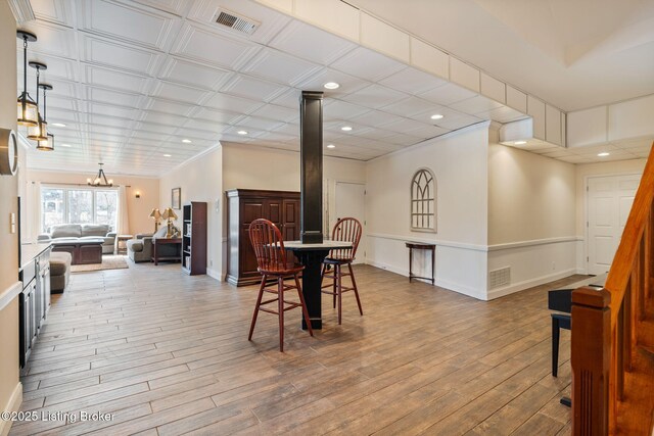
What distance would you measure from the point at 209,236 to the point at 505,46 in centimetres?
593

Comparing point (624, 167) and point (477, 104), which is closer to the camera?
point (477, 104)

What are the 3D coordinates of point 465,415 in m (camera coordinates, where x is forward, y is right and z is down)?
(2.03, 0.88, 1.25)

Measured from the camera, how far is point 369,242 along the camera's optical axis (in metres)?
7.67

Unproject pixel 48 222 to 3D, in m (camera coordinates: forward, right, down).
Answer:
(10.21, -8.89, 0.13)

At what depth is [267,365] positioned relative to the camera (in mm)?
2707

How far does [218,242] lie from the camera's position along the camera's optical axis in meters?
6.29

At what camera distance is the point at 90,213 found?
10.9 m

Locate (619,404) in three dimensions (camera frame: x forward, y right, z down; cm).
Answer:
(131, 120, 77)

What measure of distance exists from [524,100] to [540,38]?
1153 millimetres

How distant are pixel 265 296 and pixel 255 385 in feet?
8.82

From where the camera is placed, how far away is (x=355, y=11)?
8.61ft

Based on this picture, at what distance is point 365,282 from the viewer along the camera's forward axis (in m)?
5.84

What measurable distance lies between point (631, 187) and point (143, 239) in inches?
429

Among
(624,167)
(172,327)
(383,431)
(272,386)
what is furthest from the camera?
(624,167)

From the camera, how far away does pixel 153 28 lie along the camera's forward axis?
2449 mm

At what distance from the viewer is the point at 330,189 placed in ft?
23.9

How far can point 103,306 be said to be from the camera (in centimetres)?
439

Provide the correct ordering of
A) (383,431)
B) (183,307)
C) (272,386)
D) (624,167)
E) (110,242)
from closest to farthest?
(383,431), (272,386), (183,307), (624,167), (110,242)

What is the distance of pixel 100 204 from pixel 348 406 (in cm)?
1216

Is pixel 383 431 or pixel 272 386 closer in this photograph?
pixel 383 431

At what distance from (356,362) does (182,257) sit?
5.94 metres

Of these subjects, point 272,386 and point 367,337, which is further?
point 367,337
